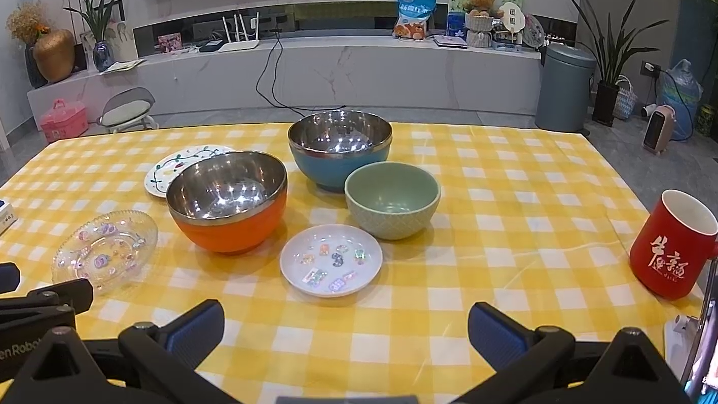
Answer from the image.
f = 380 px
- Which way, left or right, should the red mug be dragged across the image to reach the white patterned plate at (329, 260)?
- left
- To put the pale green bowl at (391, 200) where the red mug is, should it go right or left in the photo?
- right
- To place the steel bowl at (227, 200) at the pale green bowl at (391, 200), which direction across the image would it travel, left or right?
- right
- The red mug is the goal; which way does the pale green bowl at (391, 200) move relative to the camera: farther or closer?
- closer
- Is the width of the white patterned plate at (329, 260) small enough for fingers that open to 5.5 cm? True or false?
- false
